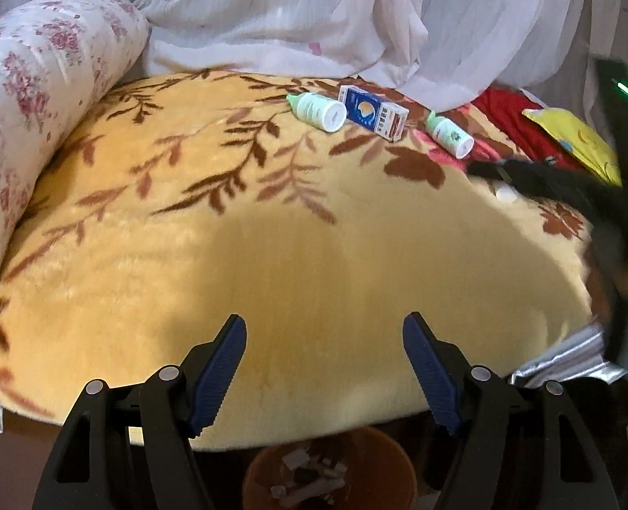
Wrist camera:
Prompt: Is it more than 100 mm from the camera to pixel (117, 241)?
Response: yes

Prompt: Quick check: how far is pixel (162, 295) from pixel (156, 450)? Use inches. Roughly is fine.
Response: about 5 in

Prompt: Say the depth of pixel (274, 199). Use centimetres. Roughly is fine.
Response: about 26 cm

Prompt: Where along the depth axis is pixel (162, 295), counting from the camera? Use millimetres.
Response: about 160 mm

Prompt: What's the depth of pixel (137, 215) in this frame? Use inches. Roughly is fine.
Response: about 8 in

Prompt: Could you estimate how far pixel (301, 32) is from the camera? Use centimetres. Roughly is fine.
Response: about 45 cm

